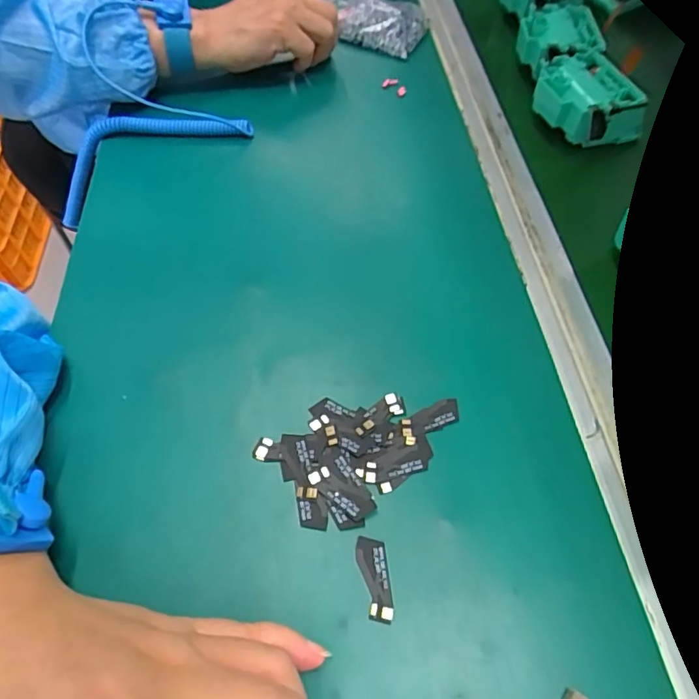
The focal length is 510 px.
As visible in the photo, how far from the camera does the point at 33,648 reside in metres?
0.168

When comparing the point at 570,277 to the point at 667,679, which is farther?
the point at 570,277

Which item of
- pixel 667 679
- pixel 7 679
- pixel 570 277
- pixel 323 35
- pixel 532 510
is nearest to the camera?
pixel 7 679

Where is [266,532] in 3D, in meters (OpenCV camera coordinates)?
(-0.040, 0.089, 0.247)

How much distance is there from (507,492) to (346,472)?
89 millimetres

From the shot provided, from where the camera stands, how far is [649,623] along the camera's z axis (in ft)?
0.751

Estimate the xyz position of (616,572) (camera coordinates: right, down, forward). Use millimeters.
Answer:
(127, 106, 241)

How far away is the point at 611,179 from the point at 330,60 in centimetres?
29.1

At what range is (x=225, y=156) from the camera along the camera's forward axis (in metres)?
0.428

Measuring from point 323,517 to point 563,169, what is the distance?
40.5 cm

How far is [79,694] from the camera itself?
0.512 feet

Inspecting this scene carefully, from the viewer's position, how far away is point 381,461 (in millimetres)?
265

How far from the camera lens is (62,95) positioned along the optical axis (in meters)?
0.404

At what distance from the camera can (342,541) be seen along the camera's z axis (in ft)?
0.808

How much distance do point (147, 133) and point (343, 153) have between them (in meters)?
0.173

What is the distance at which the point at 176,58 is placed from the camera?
430 millimetres

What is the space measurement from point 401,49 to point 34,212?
120.2 cm

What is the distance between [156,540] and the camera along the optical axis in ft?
0.800

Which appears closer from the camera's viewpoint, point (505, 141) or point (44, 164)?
point (505, 141)

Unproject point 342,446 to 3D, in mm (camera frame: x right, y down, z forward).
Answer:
(-4, 51, 268)

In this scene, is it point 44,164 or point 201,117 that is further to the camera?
point 44,164

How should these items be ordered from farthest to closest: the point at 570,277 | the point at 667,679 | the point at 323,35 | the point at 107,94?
1. the point at 323,35
2. the point at 107,94
3. the point at 570,277
4. the point at 667,679

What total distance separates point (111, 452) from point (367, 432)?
0.141m
